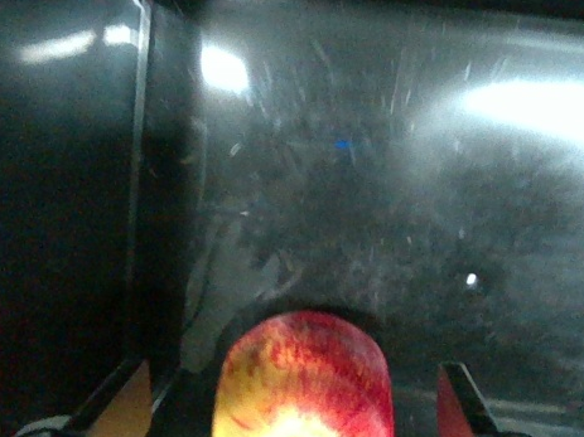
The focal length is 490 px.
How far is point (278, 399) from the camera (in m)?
0.155
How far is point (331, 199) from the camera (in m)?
0.207
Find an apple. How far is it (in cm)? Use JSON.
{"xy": [302, 432], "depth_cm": 15.1}
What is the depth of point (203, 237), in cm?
21.5
